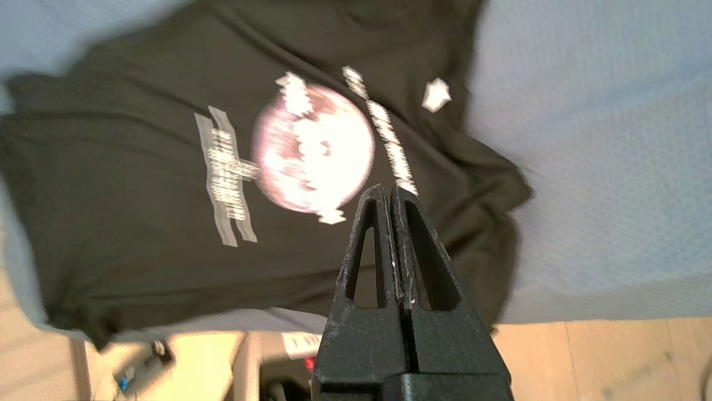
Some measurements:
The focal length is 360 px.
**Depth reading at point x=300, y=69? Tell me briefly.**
Looks like 41 centimeters.

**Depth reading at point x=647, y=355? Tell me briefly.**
Looks like 77 centimeters.

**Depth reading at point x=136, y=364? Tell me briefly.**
Looks like 122 centimeters.

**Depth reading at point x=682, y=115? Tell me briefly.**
Looks like 30 centimeters.

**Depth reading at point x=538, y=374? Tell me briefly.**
Looks like 84 centimeters.

